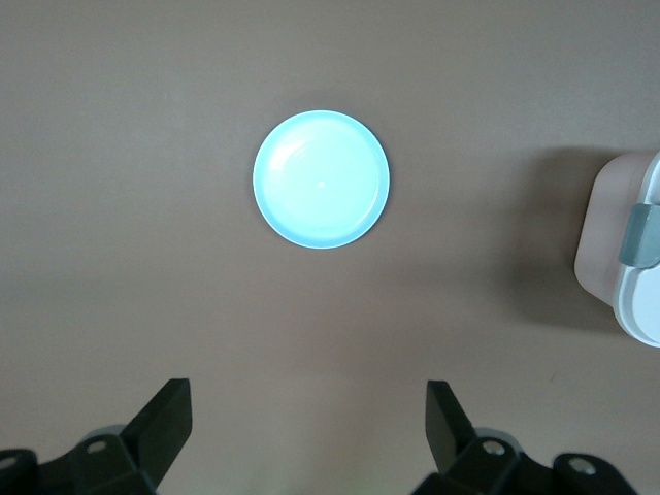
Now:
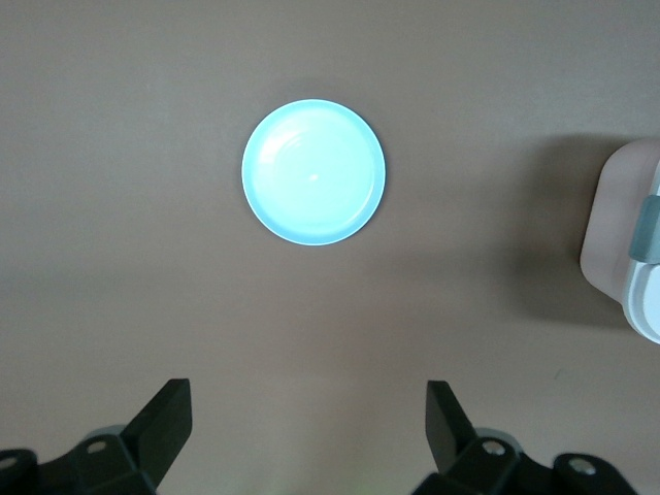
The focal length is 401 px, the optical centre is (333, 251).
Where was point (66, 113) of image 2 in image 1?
[87, 120]
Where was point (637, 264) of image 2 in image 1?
[627, 268]
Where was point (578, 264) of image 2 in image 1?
[572, 270]
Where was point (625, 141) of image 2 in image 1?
[616, 154]
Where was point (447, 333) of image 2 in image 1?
[446, 336]
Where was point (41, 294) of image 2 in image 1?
[56, 293]
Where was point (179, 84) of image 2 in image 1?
[195, 94]
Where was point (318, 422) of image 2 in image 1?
[320, 421]
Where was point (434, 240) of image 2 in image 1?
[435, 246]
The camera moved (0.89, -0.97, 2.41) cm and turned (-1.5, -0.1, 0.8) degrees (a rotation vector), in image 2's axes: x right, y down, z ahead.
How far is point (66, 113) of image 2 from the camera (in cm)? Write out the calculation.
In image 1: (87, 120)
Lens distortion: small
Corrected for the turn = (87, 120) rotated by (1.5, 0.1, -0.8) degrees = (84, 112)
Shift in x = 84 - 66 = 18 px
Pixels from centre = 84 - 333 = -249 px
Depth = (focal length * move right - pixels from centre * move ahead) / shift = (401 * 0.89 - (-249) * 2.41) / 18 = (356.89 - (-600.09)) / 18 = 956.98 / 18 = 53.2 cm
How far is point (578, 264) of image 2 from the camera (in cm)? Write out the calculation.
In image 1: (572, 270)
Lens distortion: small
Corrected for the turn = (572, 270) rotated by (1.5, 0.1, -0.8) degrees = (573, 256)
Shift in y = 256 - 264 = -8 px, too small to triangulate
Estimated depth ~ 54.5 cm
